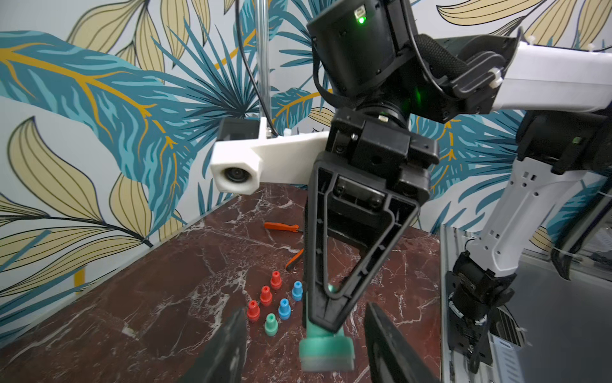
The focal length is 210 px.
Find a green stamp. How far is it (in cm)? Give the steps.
Pixel: (326, 348)
Opposite edges: (299, 345), (353, 345)
Size in the image = 353 - 299 = 54 px
Actual size: about 2.4 cm
Depth = focal length * actual size / size in the image = 210 * 2.4 / 54 = 9.3 cm
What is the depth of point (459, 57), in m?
0.172
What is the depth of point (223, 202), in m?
0.825
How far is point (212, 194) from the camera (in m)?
0.778
